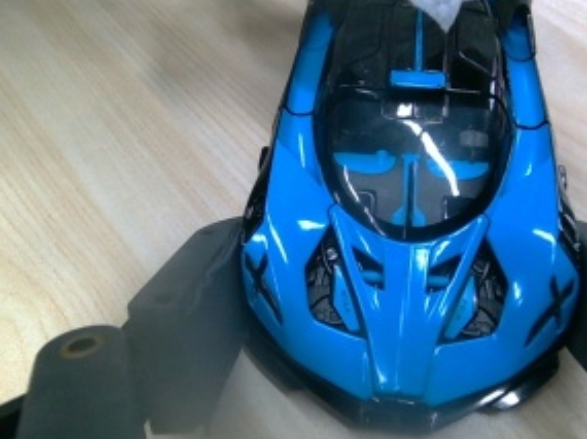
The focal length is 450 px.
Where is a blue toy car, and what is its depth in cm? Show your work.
Pixel: (410, 246)
Endpoints: (243, 215), (564, 201)
Size in the image = sqrt((564 - 243)**2 + (215 - 201)**2) = 321 px
Actual size ~ 6.3 cm
Depth = focal length * actual size / size in the image = 450 * 6.3 / 321 = 8.8 cm
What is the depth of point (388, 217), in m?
0.091
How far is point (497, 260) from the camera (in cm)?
8.6
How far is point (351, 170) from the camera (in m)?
0.096
